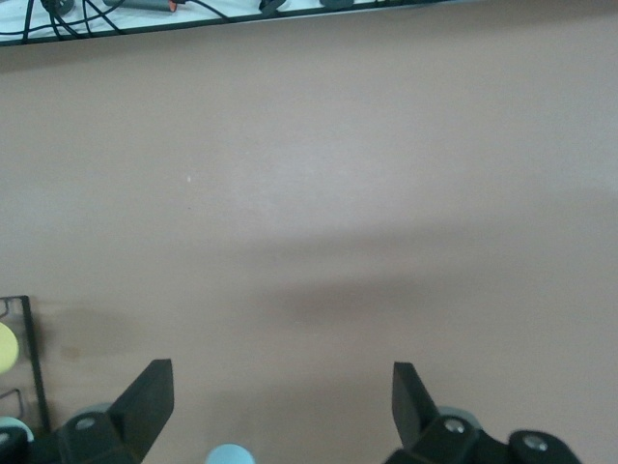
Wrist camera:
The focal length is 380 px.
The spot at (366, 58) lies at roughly 51.3 centimetres from the camera.
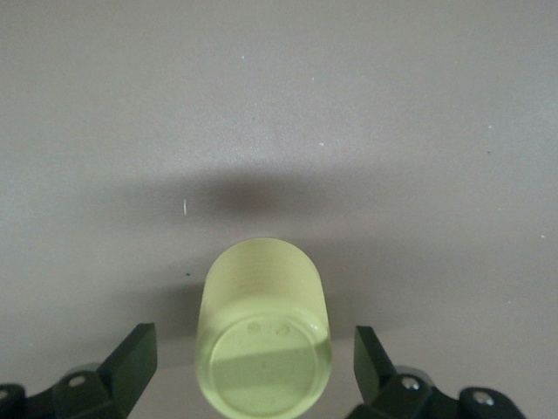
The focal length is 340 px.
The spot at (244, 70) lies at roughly 20.1 centimetres from the camera.
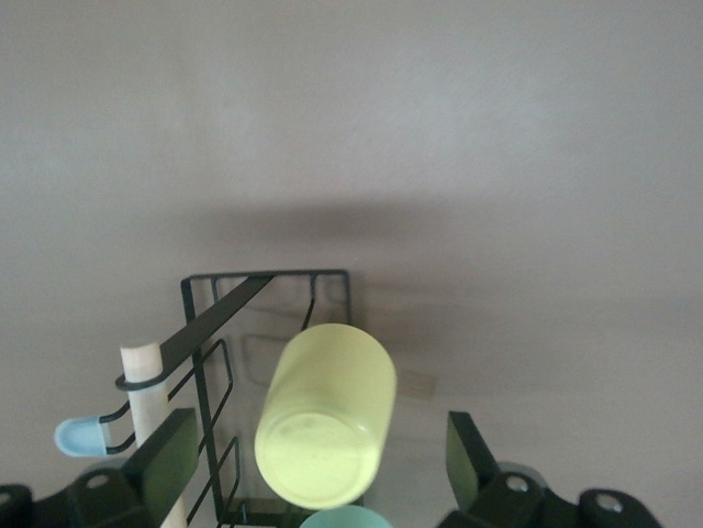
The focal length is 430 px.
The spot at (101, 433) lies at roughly 19.7 centimetres from the camera.
